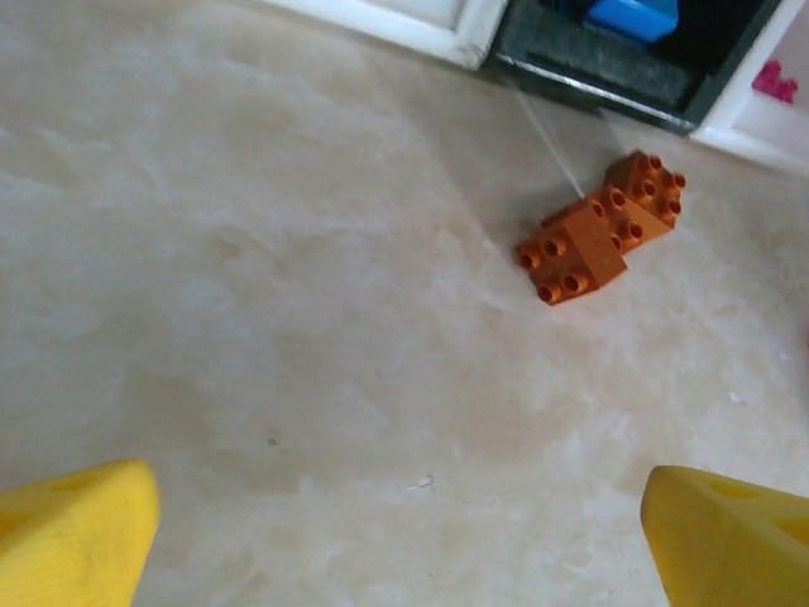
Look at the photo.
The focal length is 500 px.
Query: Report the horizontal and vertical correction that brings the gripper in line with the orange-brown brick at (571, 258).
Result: right: 6.8 cm; up: 0.3 cm
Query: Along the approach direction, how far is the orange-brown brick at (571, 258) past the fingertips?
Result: 11.7 cm
